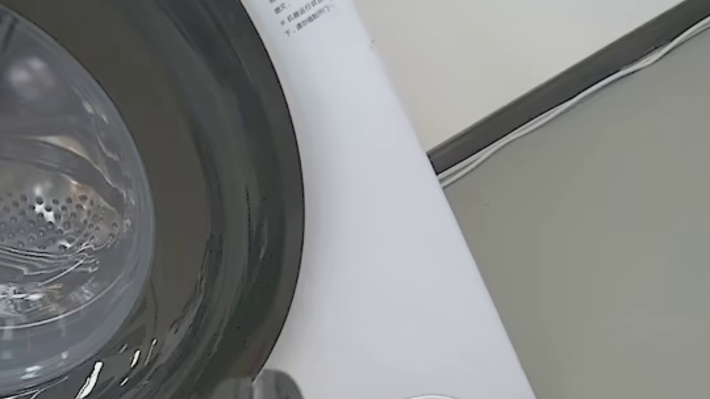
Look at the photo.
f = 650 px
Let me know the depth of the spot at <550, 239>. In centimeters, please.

That's 83.0 cm.

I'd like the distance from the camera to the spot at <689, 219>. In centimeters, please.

Around 75.4 cm.

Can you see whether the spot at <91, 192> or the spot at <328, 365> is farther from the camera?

That would be the spot at <328, 365>.

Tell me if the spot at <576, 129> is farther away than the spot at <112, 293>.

Yes.

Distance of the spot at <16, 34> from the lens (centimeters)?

I'd say 38.1 cm.

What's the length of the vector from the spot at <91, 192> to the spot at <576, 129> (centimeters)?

They're about 75.3 cm apart.

